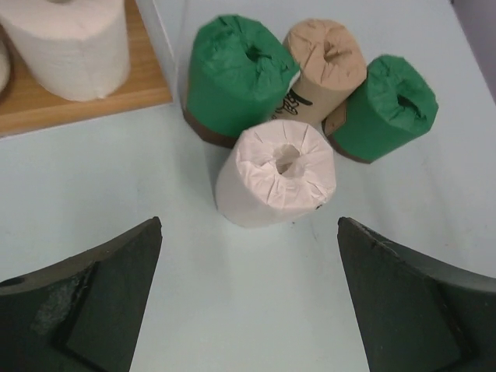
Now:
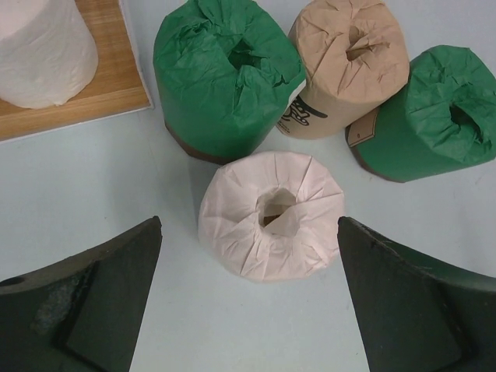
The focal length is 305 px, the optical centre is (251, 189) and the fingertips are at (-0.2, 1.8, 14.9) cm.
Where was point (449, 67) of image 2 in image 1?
[392, 68]
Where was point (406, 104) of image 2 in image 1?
[367, 92]
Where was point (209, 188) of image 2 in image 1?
[239, 143]
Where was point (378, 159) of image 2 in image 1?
[349, 141]
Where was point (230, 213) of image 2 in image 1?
[255, 160]
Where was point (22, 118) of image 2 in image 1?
[70, 109]
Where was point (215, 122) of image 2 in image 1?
[239, 98]
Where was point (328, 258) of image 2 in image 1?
[326, 194]
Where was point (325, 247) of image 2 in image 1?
[324, 186]
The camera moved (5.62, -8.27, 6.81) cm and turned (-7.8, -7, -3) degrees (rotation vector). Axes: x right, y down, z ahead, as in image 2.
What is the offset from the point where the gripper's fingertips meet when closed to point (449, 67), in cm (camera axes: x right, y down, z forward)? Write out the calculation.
Same point in image 1: (392, 68)
Lens distortion: small
Corrected for the turn = (392, 68) rotated by (7.8, 7, 3) degrees = (461, 16)
Shift in y = 16 - 67 = -51 px
Pixels from centre = 16 - 189 = -173 px
Depth = (focal length × move down - pixels from centre × move ahead) / shift = (305 × (-8.27) - (-173) × 6.81) / (-51) = (-2522.35 - (-1178.13)) / (-51) = -1344.22 / (-51) = 26.4 cm
Right of the camera ≈ 17.4 cm
Down from the camera ≈ -10.7 cm
From the fingertips = (right, down, depth) - fingertips = (17.4, -10.7, 26.4) - (-0.2, 1.8, 14.9) = (17.6, -12.5, 11.5) cm
Would the fingertips close on that exact spot? no
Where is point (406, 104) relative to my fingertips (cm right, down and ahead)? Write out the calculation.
Same point in image 1: (367, 92)
Lens distortion: small
Corrected for the turn = (367, 92) rotated by (7.8, 7, 3) degrees = (427, 44)
Shift in y = 44 - 104 = -60 px
Pixels from centre = 44 - 189 = -145 px
Depth = (focal length × move down - pixels from centre × move ahead) / shift = (305 × (-8.27) - (-145) × 6.81) / (-60) = (-2522.35 - (-987.45)) / (-60) = -1534.9 / (-60) = 25.6 cm
Right of the camera = (x - centre x) × depth / focal length = (406 - 251) × 25.6 / 305 = 13.0 cm
Down from the camera = (y - centre y) × depth / focal length = (104 - 189) × 25.6 / 305 = -7.1 cm
From the fingertips = (right, down, depth) - fingertips = (13.0, -7.1, 25.6) - (-0.2, 1.8, 14.9) = (13.2, -8.9, 10.7) cm
Would the fingertips close on that exact spot? no
